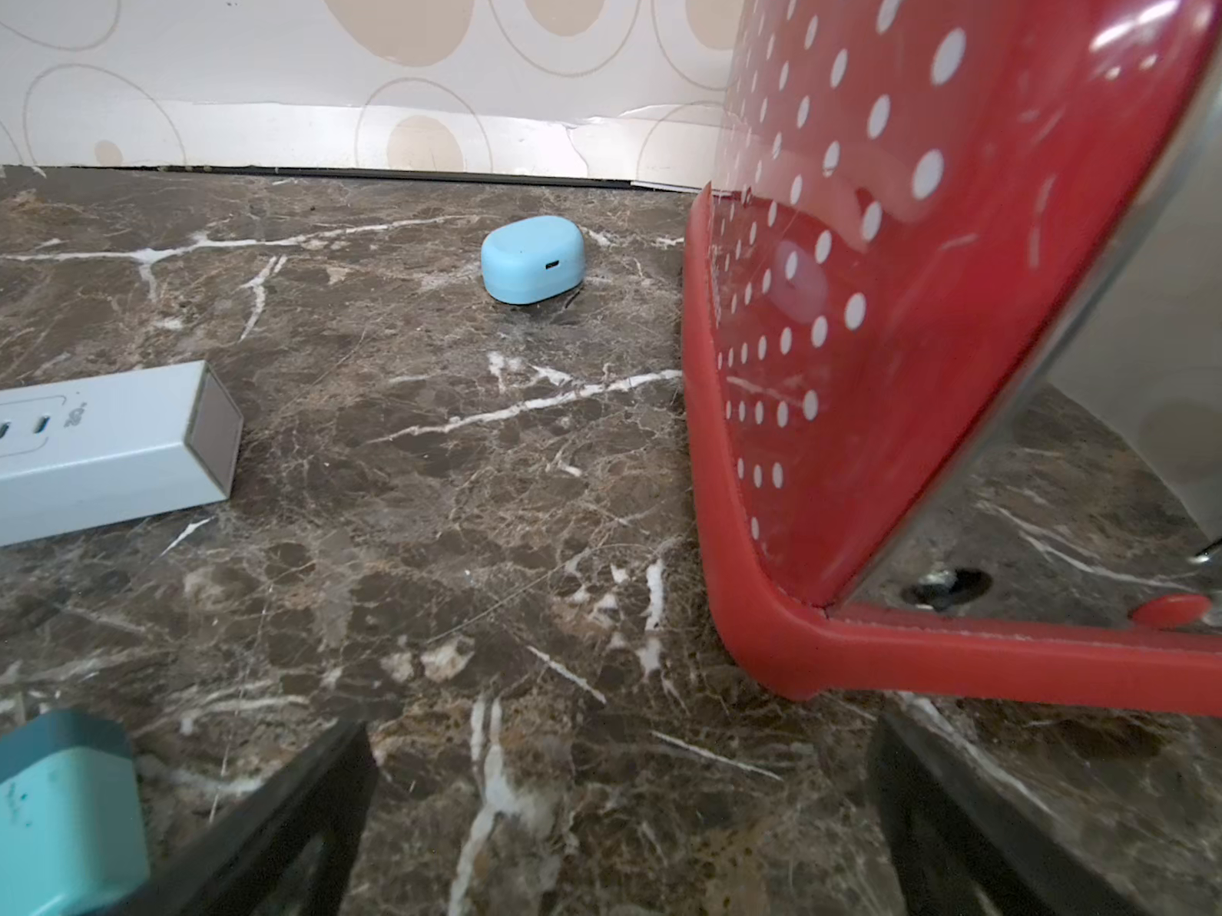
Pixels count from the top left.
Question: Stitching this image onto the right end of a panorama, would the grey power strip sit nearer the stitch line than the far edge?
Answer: yes

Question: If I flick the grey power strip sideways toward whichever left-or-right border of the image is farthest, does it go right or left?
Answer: right

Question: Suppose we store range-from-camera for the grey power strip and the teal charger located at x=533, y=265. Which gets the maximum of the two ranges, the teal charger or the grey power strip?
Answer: the teal charger

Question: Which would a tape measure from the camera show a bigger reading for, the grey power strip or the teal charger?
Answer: the teal charger

